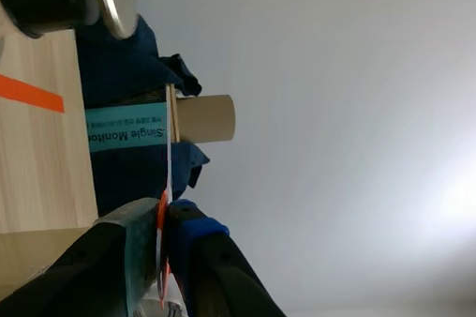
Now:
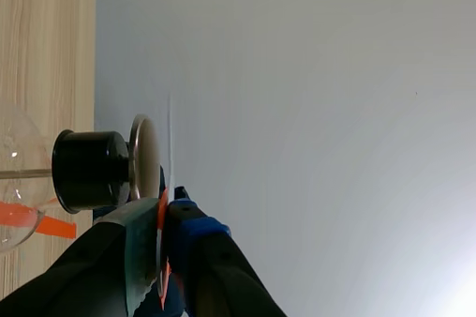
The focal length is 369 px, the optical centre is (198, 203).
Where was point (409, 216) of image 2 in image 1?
[424, 79]
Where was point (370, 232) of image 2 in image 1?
[380, 99]
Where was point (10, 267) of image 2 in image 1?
out of view
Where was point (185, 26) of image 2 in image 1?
out of view
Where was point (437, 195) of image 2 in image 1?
[458, 53]
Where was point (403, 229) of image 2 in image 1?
[416, 94]
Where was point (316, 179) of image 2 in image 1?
[325, 42]
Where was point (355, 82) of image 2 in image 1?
out of view
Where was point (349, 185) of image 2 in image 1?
[362, 46]
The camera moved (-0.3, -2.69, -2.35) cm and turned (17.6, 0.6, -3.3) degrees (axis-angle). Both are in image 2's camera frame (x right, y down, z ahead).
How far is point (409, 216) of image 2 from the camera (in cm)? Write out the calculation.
In image 1: (424, 79)
Lens distortion: small
Without the rotation = (424, 79) rotated by (-17.6, -0.6, 3.3) degrees = (412, 209)
Shift in y = 209 − 216 = -7 px, too small to triangulate
Depth ≈ 113.1 cm
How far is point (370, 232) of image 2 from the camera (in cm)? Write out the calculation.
In image 1: (380, 99)
Lens distortion: small
Without the rotation = (380, 99) rotated by (-17.6, -0.6, 3.3) degrees = (372, 225)
Shift in y = 225 − 232 = -7 px, too small to triangulate
Depth ≈ 117.5 cm
